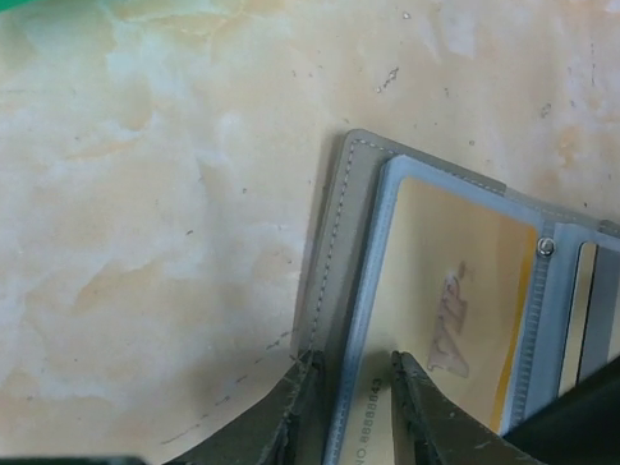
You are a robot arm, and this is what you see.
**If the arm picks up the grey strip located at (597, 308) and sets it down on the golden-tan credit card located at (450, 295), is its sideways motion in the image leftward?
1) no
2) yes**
2) yes

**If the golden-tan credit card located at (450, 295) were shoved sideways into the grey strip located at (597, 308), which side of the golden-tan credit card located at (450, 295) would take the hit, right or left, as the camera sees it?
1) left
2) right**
2) right

